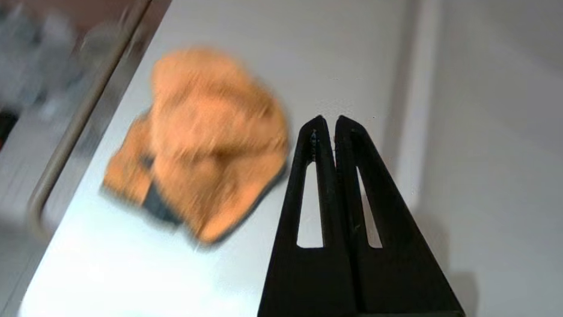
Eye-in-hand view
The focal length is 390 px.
Question: Which lies at a shorter distance from the camera: the spot at (377, 6) or the spot at (249, 298)?
(A) the spot at (377, 6) (B) the spot at (249, 298)
Answer: (B) the spot at (249, 298)

Question: Depth to the towel at (200, 142), please.
(A) 49.2cm (B) 23.8cm
Answer: (B) 23.8cm

Question: how far past the spot at (471, 223) is the spot at (473, 72), depth-wise
(A) 5.1cm (B) 9.5cm (C) 2.8cm
Answer: (A) 5.1cm

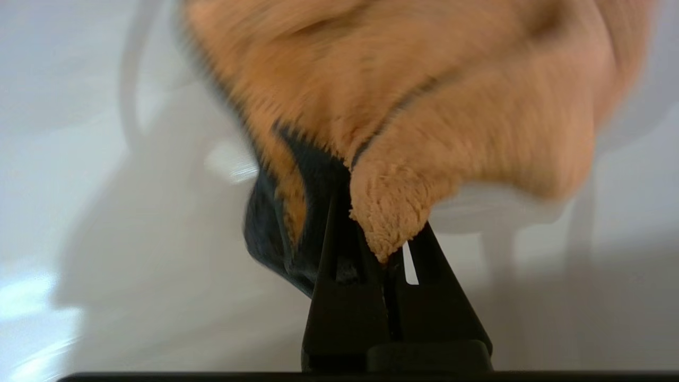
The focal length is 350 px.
Question: Depth to the spot at (85, 179), please.
(A) 14.5cm (B) 8.0cm (C) 26.2cm
Answer: (A) 14.5cm

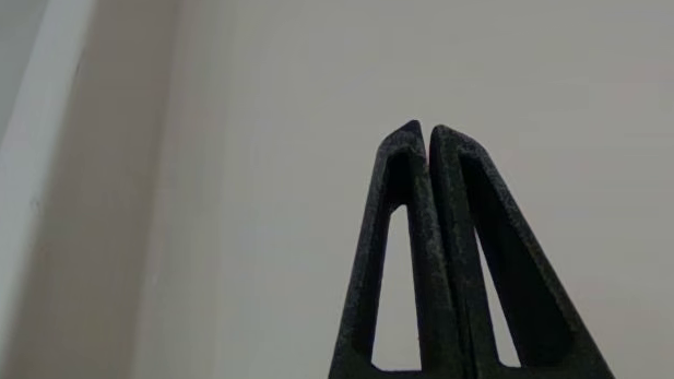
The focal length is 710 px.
Question: Depth to the counter at (609, 1), please.
(A) 18.9cm (B) 58.5cm (C) 40.1cm (D) 27.5cm
Answer: (D) 27.5cm

